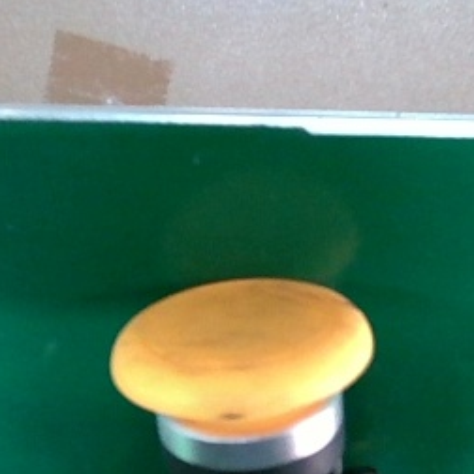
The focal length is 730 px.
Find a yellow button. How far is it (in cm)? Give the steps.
Location: (230, 358)
Endpoints: (111, 357), (371, 357)
Size in pixels = 371 - 111 = 260 px
True size ≈ 4.1 cm
Distance from the camera = focal length · true size / size in pixels = 730 · 4.1 / 260 = 11.5 cm
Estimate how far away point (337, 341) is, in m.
0.115
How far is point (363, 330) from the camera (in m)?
0.118
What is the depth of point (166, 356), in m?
0.113
